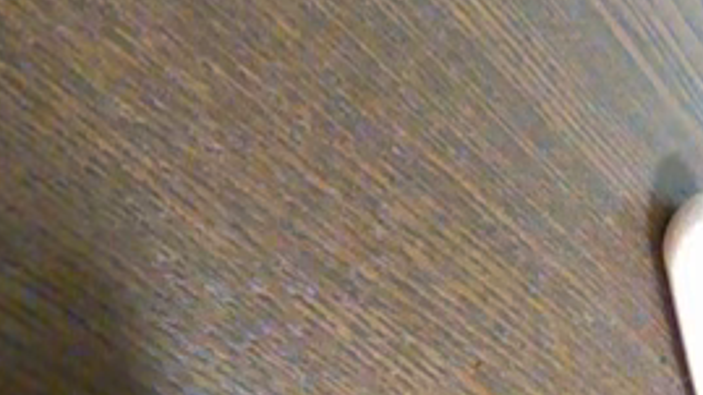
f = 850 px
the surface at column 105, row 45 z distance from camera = 3.7 inches
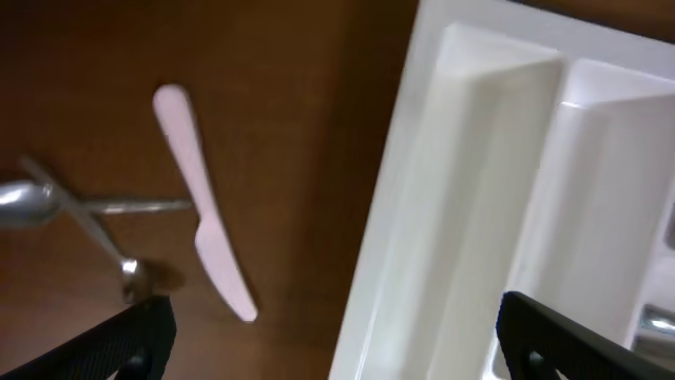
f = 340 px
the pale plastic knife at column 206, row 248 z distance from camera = 9.7 inches
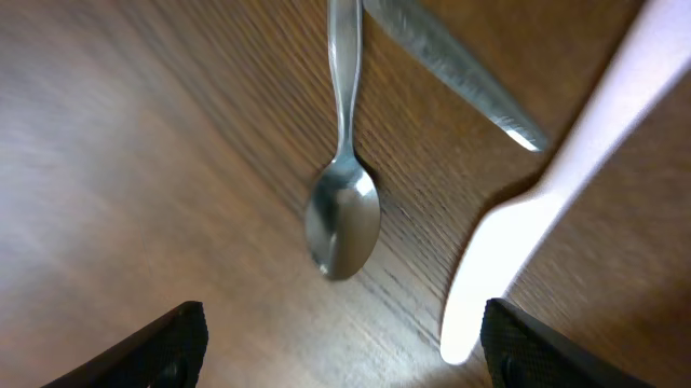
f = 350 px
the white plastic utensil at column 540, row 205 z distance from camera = 4.9 inches
